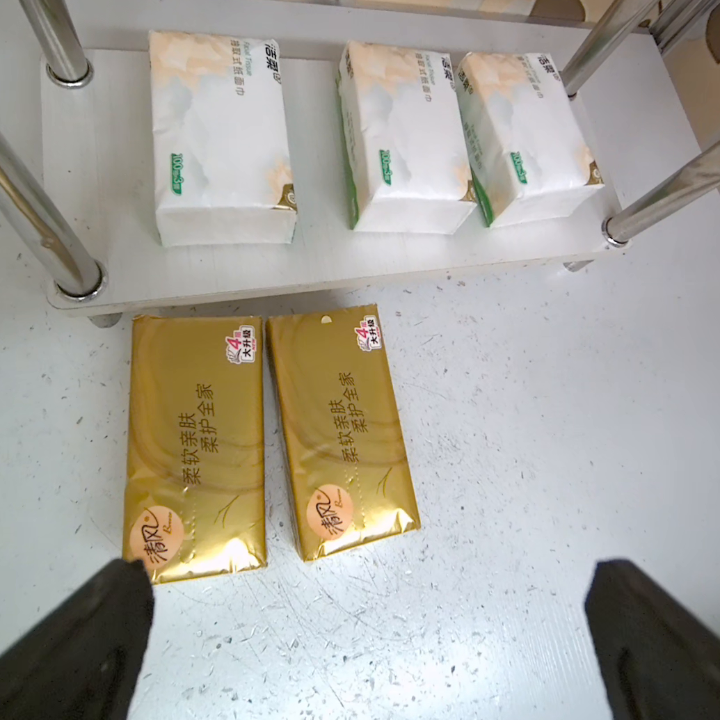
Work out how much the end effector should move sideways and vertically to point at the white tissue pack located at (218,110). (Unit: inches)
left 4.0, up 2.5

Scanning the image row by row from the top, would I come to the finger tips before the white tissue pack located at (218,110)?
no

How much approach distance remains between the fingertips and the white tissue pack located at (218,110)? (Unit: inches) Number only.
10.6

